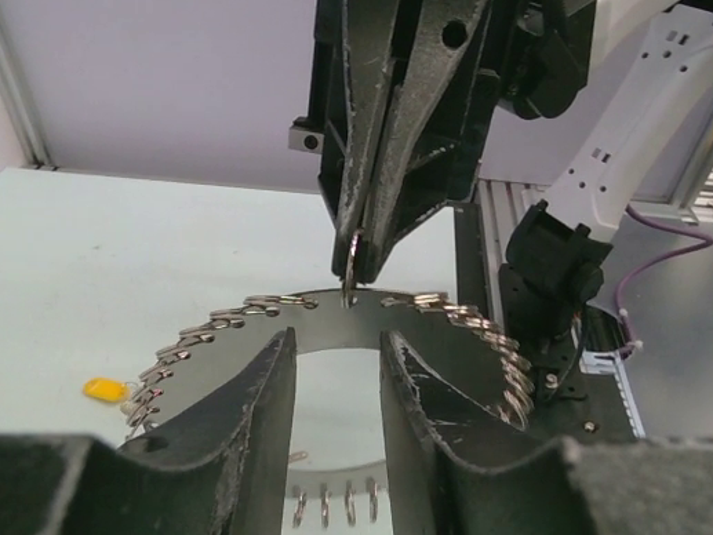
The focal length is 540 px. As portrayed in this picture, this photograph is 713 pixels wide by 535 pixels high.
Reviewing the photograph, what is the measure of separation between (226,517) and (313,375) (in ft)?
1.605

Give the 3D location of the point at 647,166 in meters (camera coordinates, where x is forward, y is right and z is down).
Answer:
(0.474, 0.253, -0.088)

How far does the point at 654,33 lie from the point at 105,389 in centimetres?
57.9

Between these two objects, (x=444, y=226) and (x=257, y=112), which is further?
(x=257, y=112)

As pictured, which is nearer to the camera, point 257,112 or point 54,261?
point 54,261

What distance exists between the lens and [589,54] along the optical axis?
31.1cm

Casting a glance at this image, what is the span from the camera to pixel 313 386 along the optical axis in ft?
1.755

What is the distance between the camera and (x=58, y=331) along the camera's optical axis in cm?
57.3

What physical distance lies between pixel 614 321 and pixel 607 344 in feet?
0.126

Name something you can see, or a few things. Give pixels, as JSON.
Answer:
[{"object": "keyring", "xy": [206, 342]}]

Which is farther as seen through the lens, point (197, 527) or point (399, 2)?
point (399, 2)

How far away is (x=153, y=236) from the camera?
0.712 m

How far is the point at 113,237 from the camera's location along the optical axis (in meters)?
0.705

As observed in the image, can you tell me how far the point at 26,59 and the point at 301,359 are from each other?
0.651 metres

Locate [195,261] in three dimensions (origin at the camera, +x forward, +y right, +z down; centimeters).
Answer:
(67.5, -20.4, -0.8)

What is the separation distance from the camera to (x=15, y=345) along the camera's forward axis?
55.6 centimetres

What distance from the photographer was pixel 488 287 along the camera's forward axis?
2.185 ft

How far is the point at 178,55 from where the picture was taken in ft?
2.543
